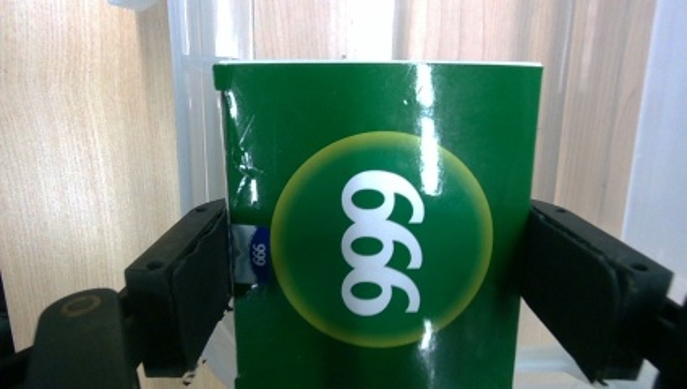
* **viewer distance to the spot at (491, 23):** 7.5 in
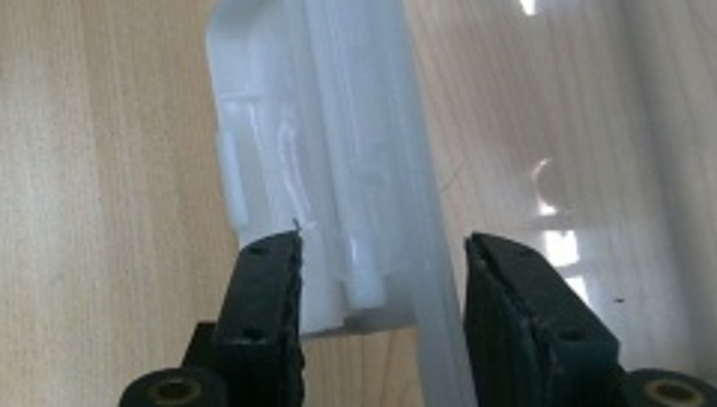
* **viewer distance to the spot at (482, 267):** 3.6 in
